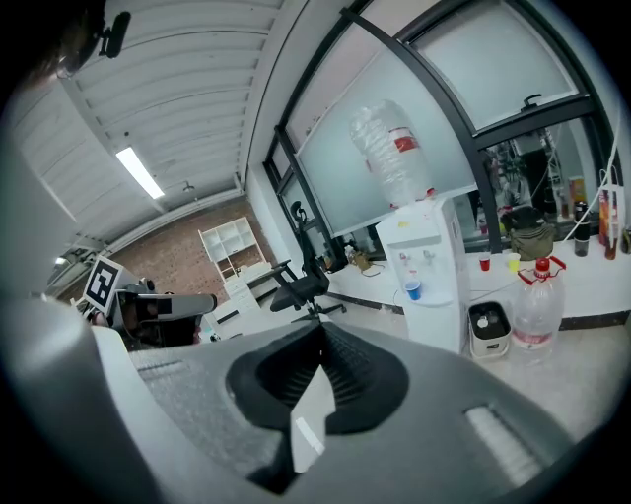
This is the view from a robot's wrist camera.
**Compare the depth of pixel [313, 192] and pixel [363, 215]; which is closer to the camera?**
Pixel [363, 215] is closer to the camera.

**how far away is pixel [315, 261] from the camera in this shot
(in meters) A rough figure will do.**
Roughly 1.4 meters.

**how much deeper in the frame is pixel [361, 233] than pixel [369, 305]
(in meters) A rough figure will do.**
About 0.3 meters further away.

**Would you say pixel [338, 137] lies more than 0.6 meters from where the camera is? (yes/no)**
Yes

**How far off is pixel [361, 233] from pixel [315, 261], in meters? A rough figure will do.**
My estimate is 0.7 meters.

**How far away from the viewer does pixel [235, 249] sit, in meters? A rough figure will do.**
Maybe 3.0 meters.

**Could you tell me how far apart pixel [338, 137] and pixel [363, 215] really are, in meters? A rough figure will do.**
Looks like 0.8 meters.

